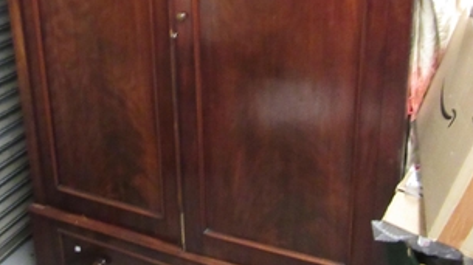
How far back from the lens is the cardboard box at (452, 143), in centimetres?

155.5 centimetres

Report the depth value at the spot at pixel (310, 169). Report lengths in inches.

74.5 inches

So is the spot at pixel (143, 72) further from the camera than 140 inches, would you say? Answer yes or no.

no

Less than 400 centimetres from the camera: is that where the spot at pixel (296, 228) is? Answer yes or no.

yes

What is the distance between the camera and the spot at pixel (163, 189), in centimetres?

211.7 centimetres

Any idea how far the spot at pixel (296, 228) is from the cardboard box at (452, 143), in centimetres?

57.1 centimetres

